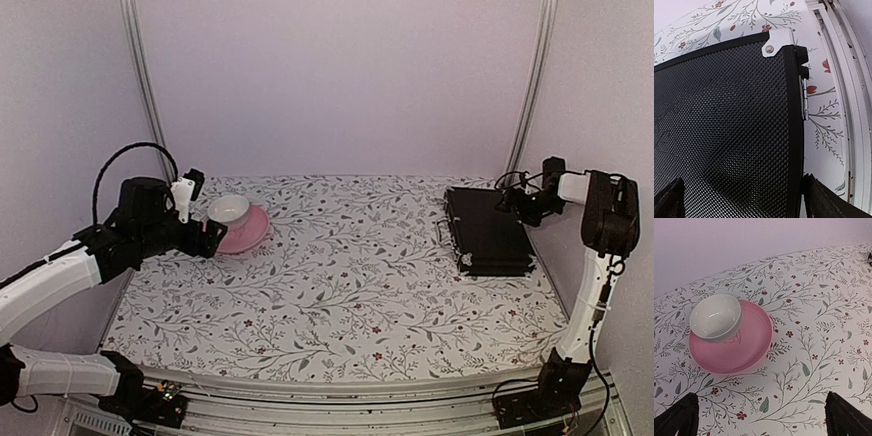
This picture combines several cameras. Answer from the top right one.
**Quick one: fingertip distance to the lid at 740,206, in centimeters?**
3.0 cm

